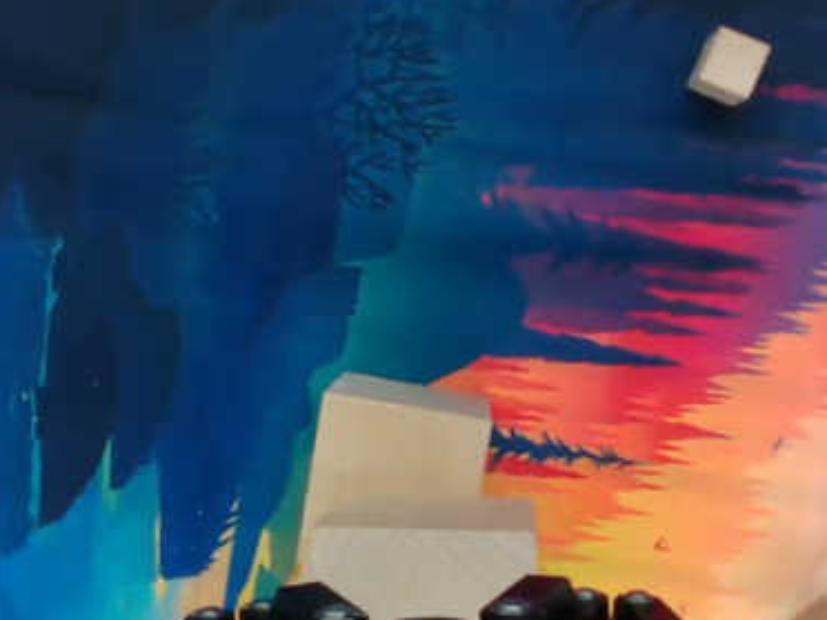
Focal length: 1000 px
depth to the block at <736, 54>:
36.9 cm
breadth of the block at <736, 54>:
2.2 cm
